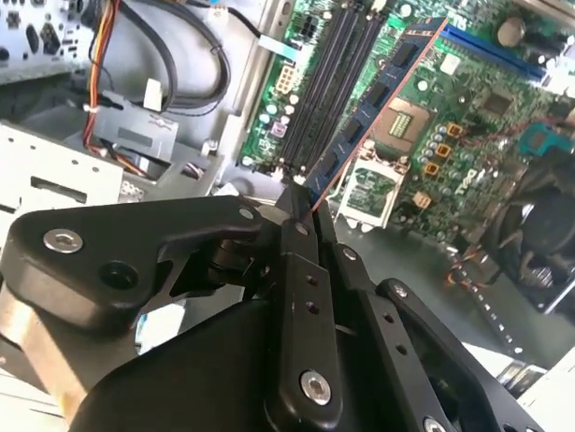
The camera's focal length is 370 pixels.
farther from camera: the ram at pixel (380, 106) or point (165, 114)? Point (165, 114).
